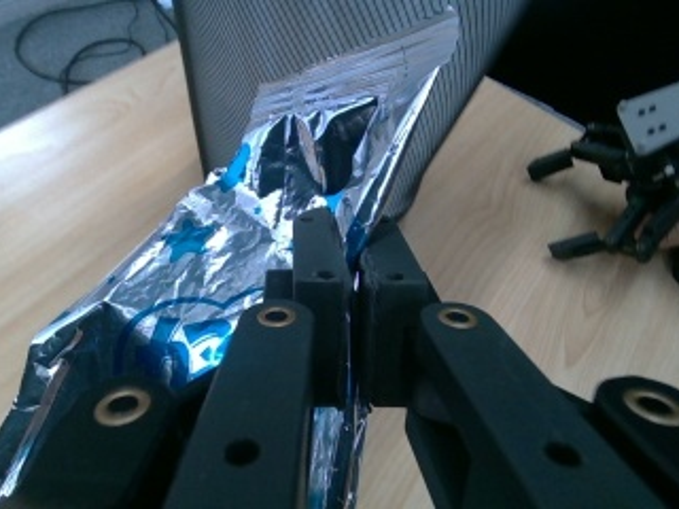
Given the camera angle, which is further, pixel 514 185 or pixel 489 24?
pixel 514 185

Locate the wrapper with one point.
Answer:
(285, 200)

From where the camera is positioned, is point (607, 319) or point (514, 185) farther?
point (514, 185)

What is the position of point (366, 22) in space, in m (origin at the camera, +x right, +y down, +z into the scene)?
(0.012, -0.105, 0.208)

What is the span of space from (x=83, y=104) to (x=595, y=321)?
1.659 feet

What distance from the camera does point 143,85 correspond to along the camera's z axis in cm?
45.4

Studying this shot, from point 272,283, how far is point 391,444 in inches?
10.24

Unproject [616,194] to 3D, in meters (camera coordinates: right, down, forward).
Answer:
(0.289, -0.063, 0.499)

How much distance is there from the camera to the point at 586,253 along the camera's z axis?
0.416m

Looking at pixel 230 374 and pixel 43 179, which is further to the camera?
pixel 43 179

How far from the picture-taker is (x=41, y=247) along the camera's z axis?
341mm

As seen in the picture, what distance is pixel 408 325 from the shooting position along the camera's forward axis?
0.086 metres

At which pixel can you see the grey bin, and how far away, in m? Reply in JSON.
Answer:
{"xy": [306, 41], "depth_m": 0.217}

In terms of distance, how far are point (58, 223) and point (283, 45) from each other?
251mm

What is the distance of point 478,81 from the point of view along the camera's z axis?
281 millimetres

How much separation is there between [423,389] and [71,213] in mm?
371

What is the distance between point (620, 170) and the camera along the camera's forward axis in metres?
0.425

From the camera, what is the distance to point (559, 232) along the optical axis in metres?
0.456

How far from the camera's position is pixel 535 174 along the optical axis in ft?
1.570
